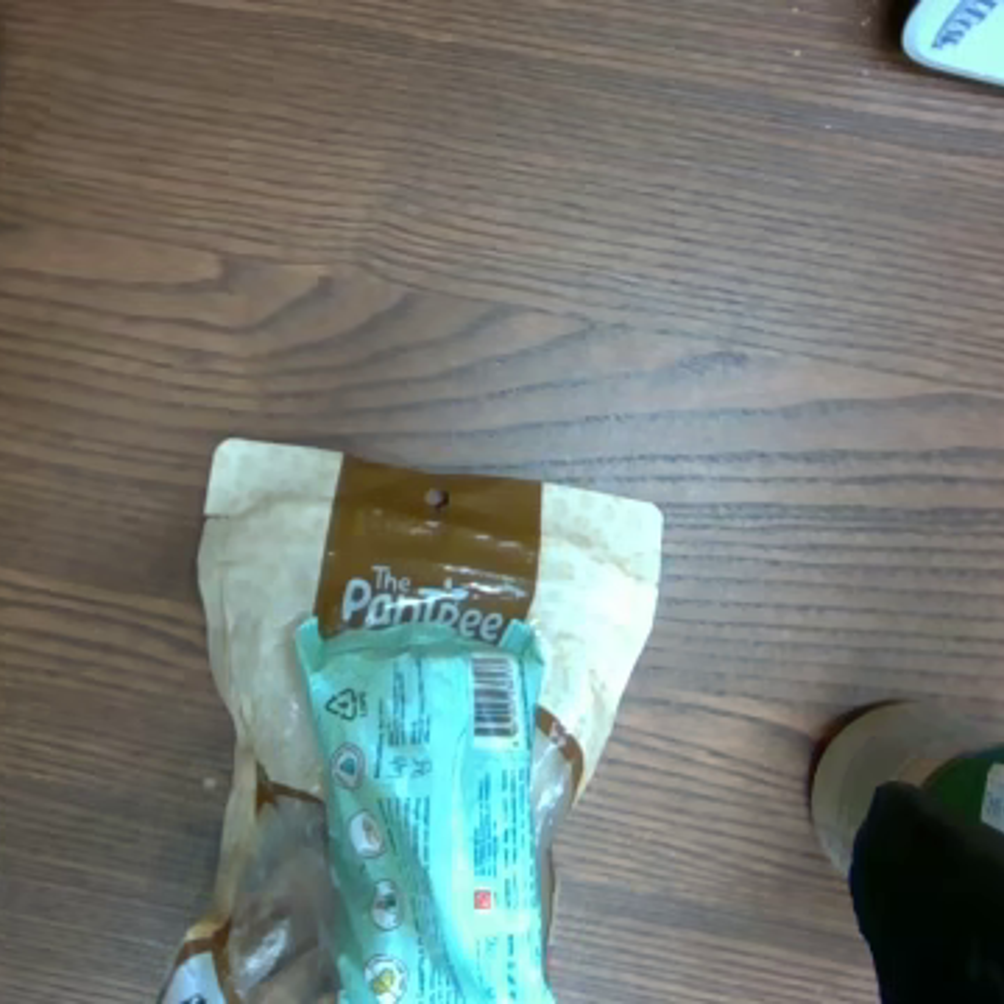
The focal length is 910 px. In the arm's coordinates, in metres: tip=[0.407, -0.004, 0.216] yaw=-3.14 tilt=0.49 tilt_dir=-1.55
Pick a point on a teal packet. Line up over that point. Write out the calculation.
Teal packet: at (422, 695)
Where the gripper would land: (409, 637)
Error right in the picture ≈ 0.004 m
Error up in the picture ≈ -0.016 m
Picture right, in the arm's axes = (cos(yaw), sin(yaw)) = (cos(-3.14), sin(-3.14)) = (-1.000, -0.002)
Picture up, in the arm's axes = (-sin(yaw), cos(yaw)) = (0.002, -1.000)
Move = error right × picture right + error up × picture up = 0.004 × (-1.000, -0.002) + (-0.016) × (0.002, -1.000) = (-0.004, 0.016) m
Goal = tip + move = (0.407, -0.004) + (-0.004, 0.016) = (0.403, 0.012) m
Length of the move = √((-0.004)² + 0.016²) = 0.016 m
Already lined up (within 0.02 m)? 0.016 < 0.02, so yes
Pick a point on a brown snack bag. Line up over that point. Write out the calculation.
Brown snack bag: at (355, 542)
Where the gripper would land: (409, 637)
Error right in the picture ≈ -0.018 m
Error up in the picture ≈ 0.028 m
Picture right, in the arm's axes = (cos(yaw), sin(yaw)) = (cos(-3.14), sin(-3.14)) = (-1.000, -0.002)
Picture up, in the arm's axes = (-sin(yaw), cos(yaw)) = (0.002, -1.000)
Move = error right × picture right + error up × picture up = -0.018 × (-1.000, -0.002) + 0.028 × (0.002, -1.000) = (0.018, -0.028) m
Goal = tip + move = (0.407, -0.004) + (0.018, -0.028) = (0.425, -0.032) m
Length of the move = √(0.018² + (-0.028)²) = 0.033 m
Already lined up (within 0.02 m)? 0.033 ≥ 0.02, so no
